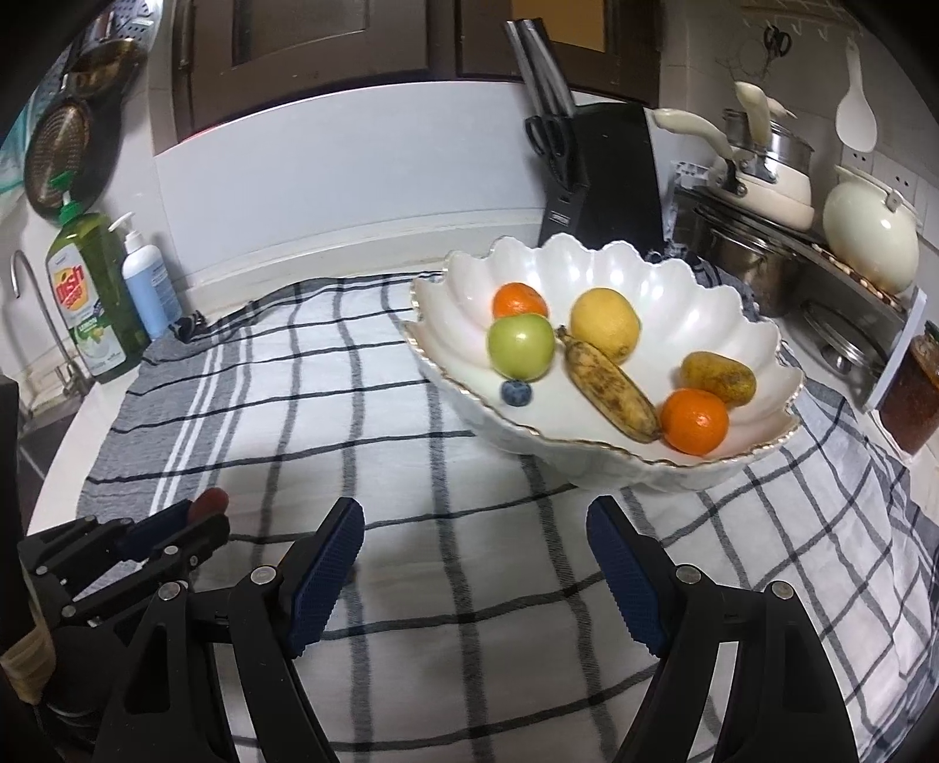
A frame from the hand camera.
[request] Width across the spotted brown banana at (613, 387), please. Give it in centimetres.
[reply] 2.9 cm.
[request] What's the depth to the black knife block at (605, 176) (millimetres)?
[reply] 327 mm.
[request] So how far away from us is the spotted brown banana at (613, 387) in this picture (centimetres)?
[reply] 21.8 cm.
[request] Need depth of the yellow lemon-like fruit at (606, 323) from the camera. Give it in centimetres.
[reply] 24.3 cm.
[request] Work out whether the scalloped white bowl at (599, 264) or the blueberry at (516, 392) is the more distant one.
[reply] The scalloped white bowl.
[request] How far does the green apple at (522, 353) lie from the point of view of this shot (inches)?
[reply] 9.2 in.
